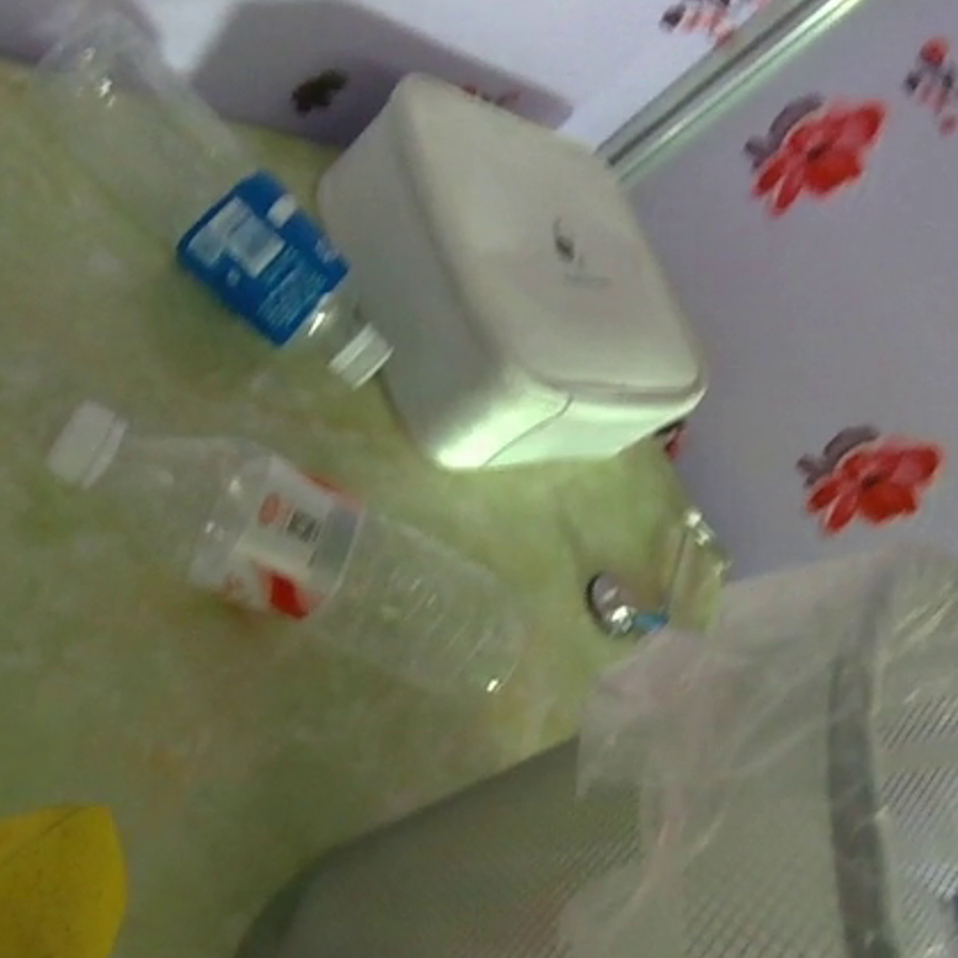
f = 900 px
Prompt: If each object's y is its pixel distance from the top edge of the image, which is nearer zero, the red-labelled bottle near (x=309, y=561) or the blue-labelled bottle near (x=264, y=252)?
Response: The blue-labelled bottle

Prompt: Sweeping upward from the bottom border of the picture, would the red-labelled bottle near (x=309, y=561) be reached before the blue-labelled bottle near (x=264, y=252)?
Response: Yes

